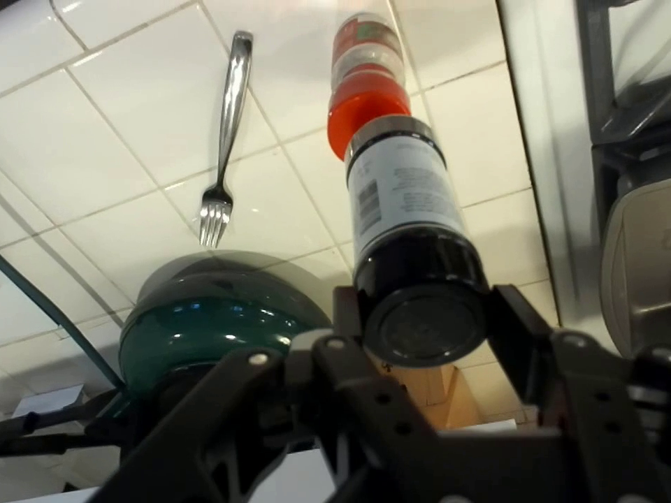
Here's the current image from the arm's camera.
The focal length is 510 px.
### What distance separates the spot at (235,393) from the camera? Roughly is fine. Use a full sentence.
The scene depth at the spot at (235,393) is 10 centimetres.

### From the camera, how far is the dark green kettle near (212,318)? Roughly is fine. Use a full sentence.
The depth of the dark green kettle near (212,318) is 43 centimetres.

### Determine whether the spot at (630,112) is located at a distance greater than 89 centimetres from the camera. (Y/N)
N

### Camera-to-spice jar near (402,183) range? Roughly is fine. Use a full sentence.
Looking through the camera, the spice jar near (402,183) is about 18 centimetres away.

